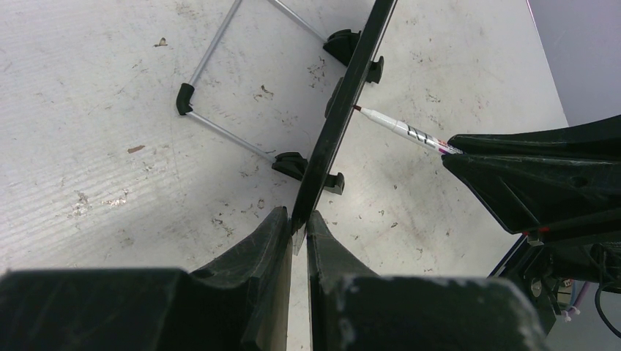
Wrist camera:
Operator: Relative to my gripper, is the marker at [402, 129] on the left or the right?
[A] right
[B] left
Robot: [A]
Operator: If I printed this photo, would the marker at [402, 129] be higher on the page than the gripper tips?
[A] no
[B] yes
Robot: [B]
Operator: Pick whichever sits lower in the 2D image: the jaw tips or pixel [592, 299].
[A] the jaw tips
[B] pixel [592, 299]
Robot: [B]
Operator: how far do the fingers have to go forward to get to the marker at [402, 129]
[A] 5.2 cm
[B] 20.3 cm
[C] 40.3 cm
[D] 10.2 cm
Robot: [D]
